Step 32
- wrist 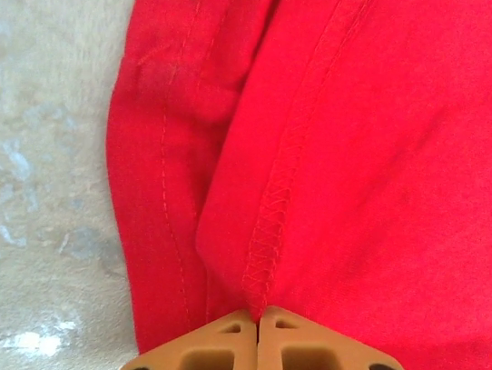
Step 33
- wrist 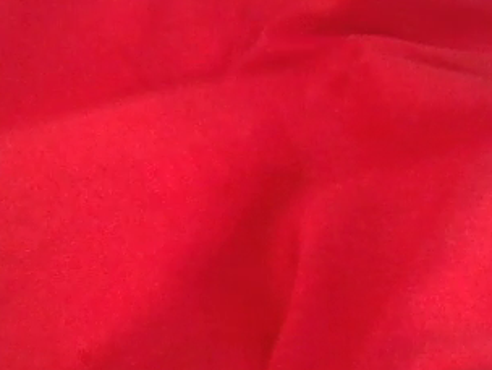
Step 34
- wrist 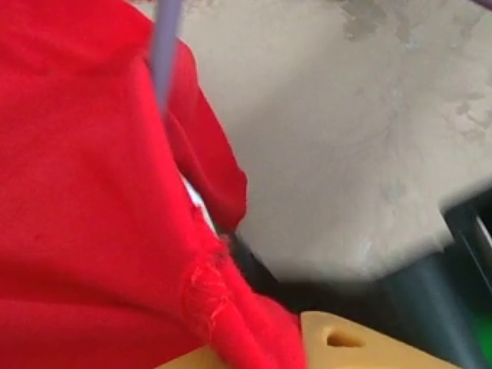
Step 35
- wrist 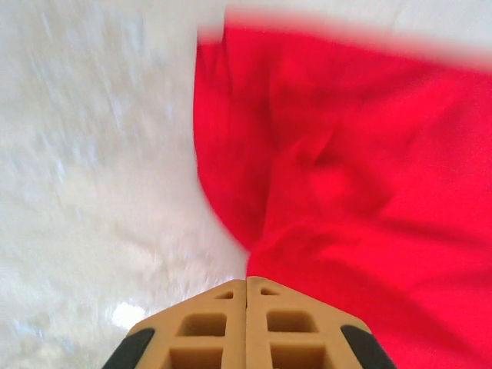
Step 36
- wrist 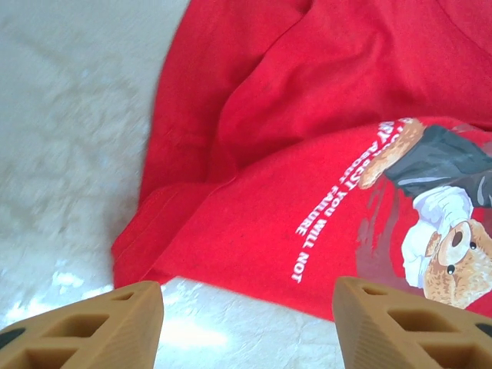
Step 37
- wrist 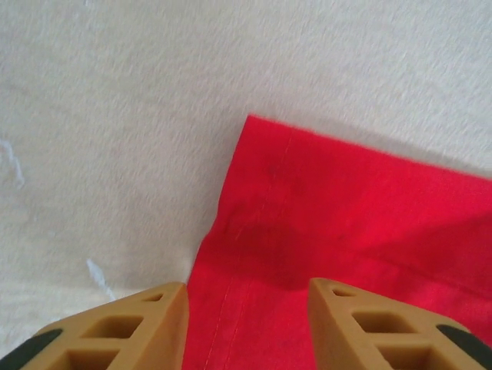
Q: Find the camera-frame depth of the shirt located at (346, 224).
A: Roughly 3.9 in
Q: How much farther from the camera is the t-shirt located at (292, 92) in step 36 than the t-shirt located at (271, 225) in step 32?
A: 4.2 in
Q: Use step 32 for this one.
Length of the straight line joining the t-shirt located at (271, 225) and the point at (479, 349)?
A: Roughly 3.5 in
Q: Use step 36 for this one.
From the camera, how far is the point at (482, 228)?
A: Roughly 13.0 in
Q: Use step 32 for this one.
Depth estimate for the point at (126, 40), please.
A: Roughly 3.3 in
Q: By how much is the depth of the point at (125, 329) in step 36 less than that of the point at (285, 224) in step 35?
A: 4.0 in
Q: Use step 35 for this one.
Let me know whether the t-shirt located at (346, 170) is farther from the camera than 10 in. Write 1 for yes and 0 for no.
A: 0
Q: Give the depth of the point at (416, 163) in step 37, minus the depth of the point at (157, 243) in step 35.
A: -2.9 in
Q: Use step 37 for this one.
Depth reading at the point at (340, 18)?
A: Roughly 3.6 in
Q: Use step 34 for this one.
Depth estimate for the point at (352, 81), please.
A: Roughly 18.6 in
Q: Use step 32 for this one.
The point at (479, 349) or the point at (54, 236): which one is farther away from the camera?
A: The point at (479, 349)
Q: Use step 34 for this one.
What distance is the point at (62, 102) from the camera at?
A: Roughly 15.9 in
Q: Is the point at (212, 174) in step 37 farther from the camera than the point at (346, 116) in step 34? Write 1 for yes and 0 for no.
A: 0
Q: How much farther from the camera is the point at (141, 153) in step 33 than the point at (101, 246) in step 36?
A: 1.9 in
